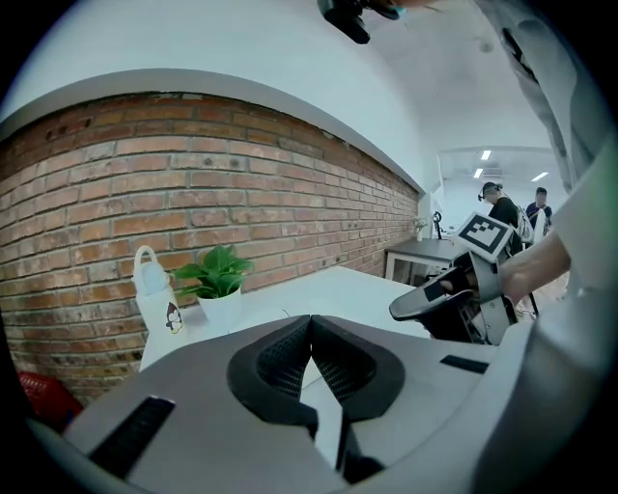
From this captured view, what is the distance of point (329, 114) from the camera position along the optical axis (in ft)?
1.552

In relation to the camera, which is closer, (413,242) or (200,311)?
(200,311)

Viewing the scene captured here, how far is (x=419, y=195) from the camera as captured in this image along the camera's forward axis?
2037 millimetres

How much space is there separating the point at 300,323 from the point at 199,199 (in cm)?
46.7

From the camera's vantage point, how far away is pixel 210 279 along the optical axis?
0.278 metres

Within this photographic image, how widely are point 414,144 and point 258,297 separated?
228.9 cm

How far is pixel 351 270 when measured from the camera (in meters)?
0.729

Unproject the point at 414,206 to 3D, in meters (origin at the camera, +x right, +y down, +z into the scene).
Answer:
(1.622, -0.584, 1.944)

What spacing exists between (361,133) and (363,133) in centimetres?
2.3

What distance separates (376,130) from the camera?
0.717 metres

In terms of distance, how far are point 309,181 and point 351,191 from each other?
1.096 ft

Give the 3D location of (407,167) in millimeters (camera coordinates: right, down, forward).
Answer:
(939, -743, 1151)

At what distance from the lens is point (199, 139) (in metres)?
0.331

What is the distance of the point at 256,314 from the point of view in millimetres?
372

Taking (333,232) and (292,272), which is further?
(333,232)

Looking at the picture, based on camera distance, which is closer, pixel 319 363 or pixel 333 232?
pixel 319 363

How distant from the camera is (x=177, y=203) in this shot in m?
0.326
